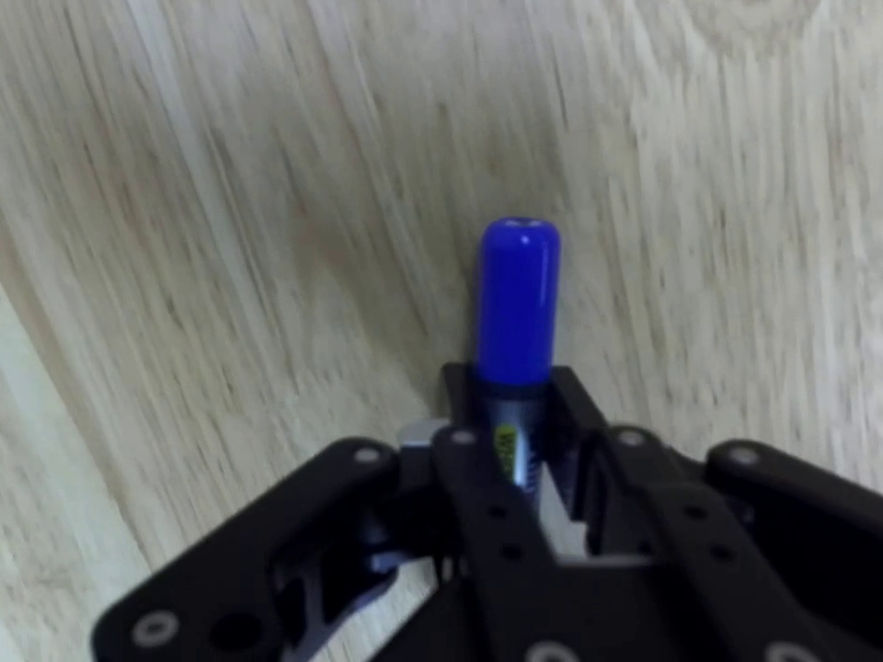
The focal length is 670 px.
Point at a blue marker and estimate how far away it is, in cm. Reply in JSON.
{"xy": [520, 242], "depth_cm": 14.8}
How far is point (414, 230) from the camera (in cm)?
16.4
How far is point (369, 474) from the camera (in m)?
0.115
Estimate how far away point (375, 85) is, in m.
0.153
